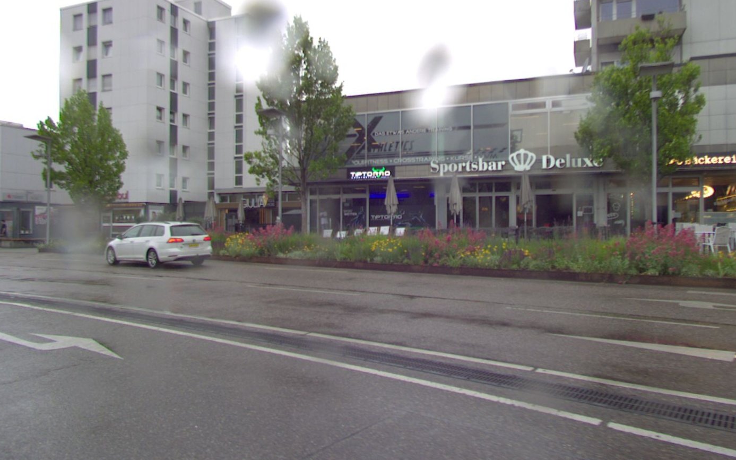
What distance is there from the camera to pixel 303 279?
13.2 metres

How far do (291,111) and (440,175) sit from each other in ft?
25.6

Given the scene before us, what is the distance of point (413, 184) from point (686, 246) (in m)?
18.5

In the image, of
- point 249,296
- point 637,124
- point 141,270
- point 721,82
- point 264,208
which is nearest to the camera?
point 249,296

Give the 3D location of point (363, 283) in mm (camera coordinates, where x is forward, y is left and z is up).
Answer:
(12232, 91, -1179)

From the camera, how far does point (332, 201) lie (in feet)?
103

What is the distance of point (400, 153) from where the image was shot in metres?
27.8

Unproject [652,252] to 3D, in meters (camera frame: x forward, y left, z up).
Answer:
(11.48, -6.23, -0.49)

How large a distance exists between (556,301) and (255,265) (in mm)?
10983

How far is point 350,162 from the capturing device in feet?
94.7

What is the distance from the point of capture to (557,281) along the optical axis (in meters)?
11.6

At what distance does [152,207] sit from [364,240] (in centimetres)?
3323

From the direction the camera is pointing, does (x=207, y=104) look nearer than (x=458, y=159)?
No

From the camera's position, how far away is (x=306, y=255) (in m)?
17.2

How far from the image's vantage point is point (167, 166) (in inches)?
1785

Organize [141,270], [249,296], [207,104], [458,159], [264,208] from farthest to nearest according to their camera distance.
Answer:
[207,104] → [264,208] → [458,159] → [141,270] → [249,296]

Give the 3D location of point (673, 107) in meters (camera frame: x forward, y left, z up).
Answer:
(19.81, -11.62, 4.53)

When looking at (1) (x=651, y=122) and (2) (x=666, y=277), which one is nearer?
(2) (x=666, y=277)

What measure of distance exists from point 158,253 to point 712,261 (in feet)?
48.6

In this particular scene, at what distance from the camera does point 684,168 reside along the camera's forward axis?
21.7m

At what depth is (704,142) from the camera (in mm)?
21672

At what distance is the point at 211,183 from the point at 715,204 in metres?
40.0

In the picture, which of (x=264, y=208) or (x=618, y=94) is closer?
(x=618, y=94)
